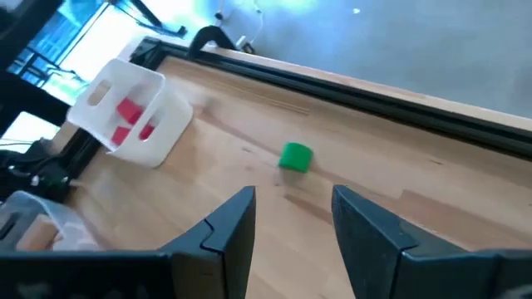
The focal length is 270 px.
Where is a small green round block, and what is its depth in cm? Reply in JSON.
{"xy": [296, 156], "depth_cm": 33.1}
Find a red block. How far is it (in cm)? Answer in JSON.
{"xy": [130, 110], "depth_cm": 49.8}
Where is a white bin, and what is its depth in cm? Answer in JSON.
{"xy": [125, 80], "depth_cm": 51.7}
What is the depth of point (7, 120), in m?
0.728
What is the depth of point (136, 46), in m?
0.596
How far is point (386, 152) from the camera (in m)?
0.306
